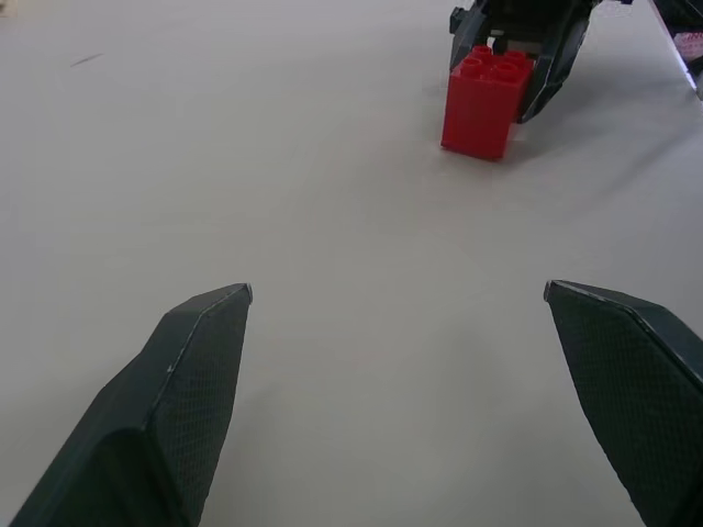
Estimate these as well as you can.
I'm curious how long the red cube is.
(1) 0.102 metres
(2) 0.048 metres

(2) 0.048 metres

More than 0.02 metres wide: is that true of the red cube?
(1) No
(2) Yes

(2) Yes

